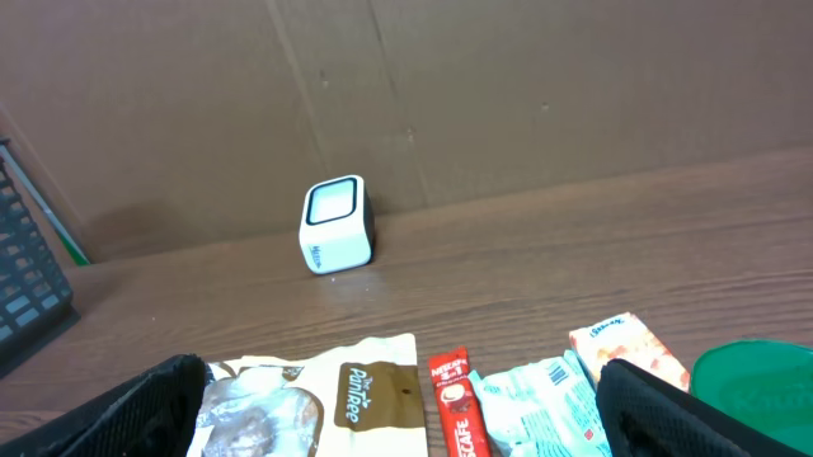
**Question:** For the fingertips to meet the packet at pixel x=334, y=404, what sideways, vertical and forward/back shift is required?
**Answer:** left: 5.2 cm, then down: 17.7 cm, then forward: 15.2 cm

